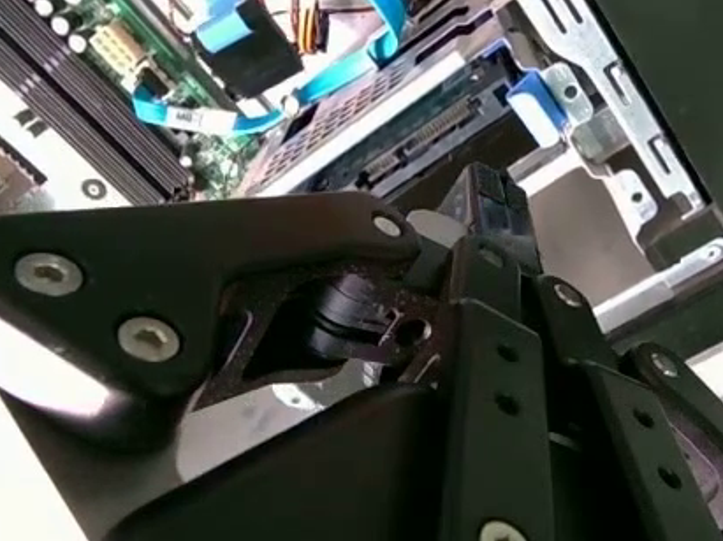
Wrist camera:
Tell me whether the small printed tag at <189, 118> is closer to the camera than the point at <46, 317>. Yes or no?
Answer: no
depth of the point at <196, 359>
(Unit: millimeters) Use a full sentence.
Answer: The camera is separated from the point at <196, 359> by 76 mm.
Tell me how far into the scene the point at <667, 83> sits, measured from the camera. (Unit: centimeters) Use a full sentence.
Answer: The range from the camera to the point at <667, 83> is 15.1 cm.
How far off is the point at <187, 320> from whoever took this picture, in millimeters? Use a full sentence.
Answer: The camera sees the point at <187, 320> at a depth of 79 mm.
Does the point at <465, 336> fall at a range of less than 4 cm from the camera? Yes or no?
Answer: no
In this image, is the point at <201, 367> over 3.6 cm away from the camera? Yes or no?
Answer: yes
